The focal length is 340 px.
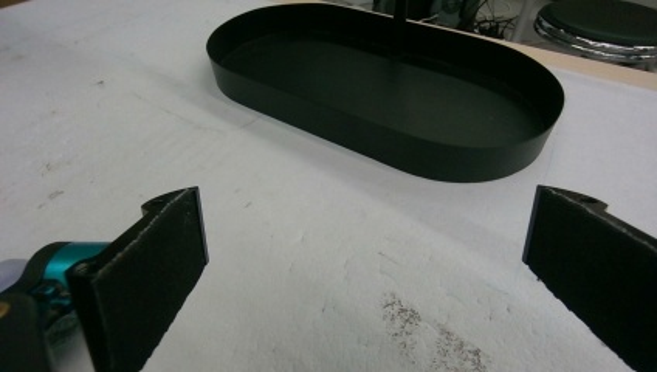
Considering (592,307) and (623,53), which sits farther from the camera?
(623,53)

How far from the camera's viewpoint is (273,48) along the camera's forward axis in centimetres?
34.7

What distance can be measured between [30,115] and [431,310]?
34.0cm

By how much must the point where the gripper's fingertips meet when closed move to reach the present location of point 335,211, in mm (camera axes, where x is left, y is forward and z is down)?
(4, 86, 6)

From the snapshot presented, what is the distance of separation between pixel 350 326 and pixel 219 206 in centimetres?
10.5

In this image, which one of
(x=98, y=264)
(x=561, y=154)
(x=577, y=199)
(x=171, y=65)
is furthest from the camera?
(x=171, y=65)

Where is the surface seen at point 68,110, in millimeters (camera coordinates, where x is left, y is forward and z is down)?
(217, 280, -64)

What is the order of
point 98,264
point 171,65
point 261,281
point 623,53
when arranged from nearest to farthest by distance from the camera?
point 98,264 → point 261,281 → point 171,65 → point 623,53

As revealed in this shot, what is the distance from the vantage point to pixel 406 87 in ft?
0.944

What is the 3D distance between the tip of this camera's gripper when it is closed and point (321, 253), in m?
0.073

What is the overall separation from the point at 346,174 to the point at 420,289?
0.087m

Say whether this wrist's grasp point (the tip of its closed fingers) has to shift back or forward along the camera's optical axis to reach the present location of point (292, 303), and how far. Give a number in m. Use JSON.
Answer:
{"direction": "forward", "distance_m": 0.048}

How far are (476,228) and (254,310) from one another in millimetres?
126

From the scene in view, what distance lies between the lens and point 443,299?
6.29 inches

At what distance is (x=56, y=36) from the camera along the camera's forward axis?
0.390 metres

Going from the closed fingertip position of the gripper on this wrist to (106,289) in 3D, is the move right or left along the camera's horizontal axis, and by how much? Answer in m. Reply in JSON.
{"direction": "left", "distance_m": 0.045}

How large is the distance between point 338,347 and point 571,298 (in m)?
0.097

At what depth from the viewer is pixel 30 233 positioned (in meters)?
0.194

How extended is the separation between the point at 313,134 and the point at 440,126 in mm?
95

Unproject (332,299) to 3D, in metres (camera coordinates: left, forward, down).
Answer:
(-0.003, 0.161, 0.054)

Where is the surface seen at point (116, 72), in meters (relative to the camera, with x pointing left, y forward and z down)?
(0.204, 0.324, -0.112)

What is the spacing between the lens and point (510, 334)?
0.148m

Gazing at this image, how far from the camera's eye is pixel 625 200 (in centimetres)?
20.0

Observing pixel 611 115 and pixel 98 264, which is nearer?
pixel 98 264

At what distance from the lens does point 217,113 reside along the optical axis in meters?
0.270

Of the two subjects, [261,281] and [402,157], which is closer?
[261,281]

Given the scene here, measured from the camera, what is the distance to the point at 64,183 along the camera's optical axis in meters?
0.221
